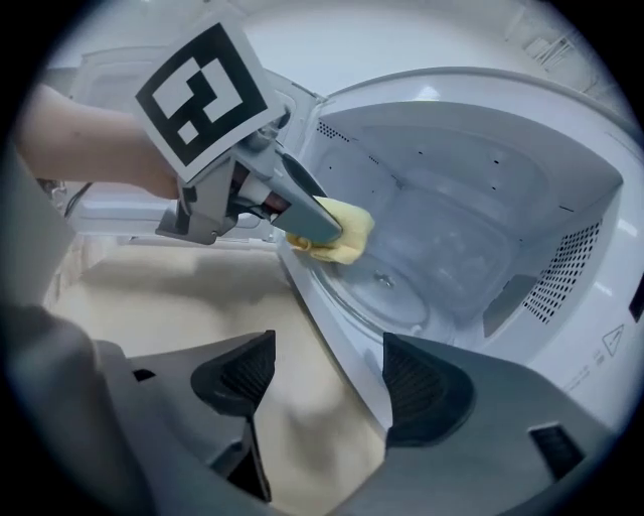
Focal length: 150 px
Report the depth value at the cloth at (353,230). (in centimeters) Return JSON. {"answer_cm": 16.3}
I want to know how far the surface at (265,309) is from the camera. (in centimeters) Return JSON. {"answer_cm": 17.0}
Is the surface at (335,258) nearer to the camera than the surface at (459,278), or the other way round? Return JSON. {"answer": "surface at (335,258)"}
